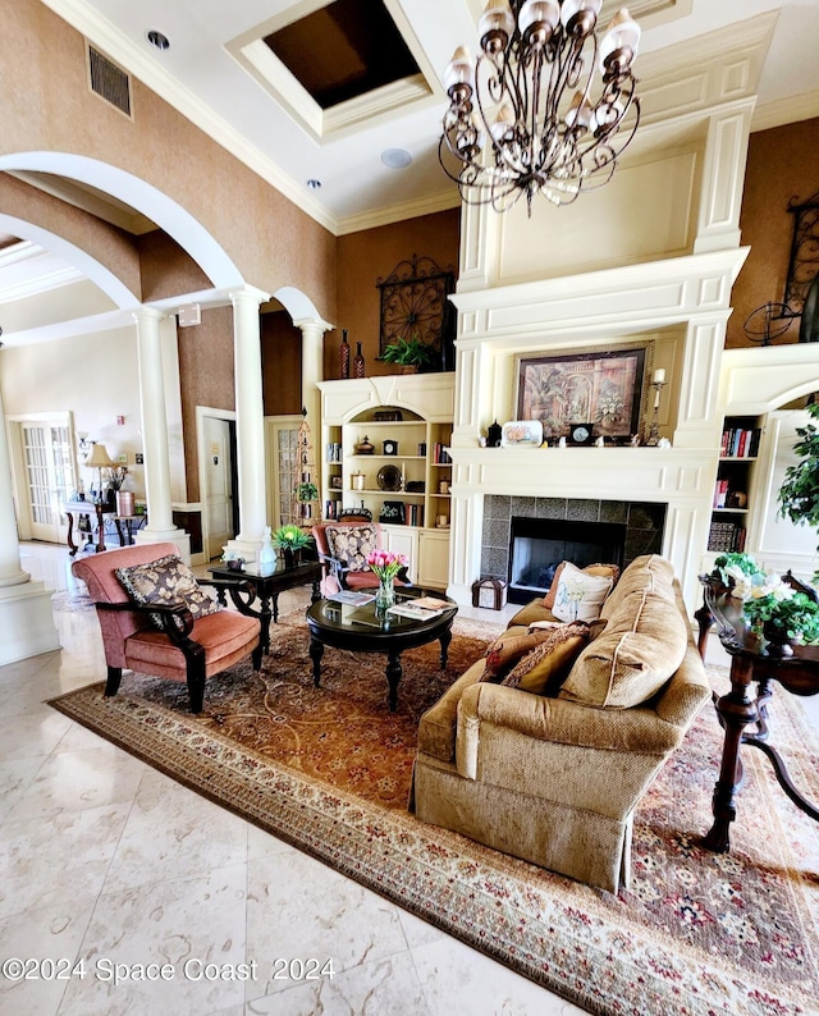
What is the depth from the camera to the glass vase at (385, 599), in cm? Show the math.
Edges: (385, 579), (385, 613)
True size across the line of sight ≈ 22.1 cm
Size in the image = 613 − 579 = 34 px
Focal length ≈ 420 px
Depth = focal length × true size / size in the image = 420 × 22.1 / 34 = 273.0 cm
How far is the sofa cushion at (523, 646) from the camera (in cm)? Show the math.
Edges: (491, 681), (558, 624)
True size across the line of sight ≈ 37.2 cm
Size in the image = √((558 − 491)² + (681 − 624)²) = 88 px
Depth = focal length × true size / size in the image = 420 × 37.2 / 88 = 177.5 cm
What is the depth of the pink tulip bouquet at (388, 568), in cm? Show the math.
Edges: (368, 565), (408, 565)
True size across the line of sight ≈ 25.1 cm
Size in the image = 408 − 368 = 40 px
Depth = focal length × true size / size in the image = 420 × 25.1 / 40 = 263.6 cm
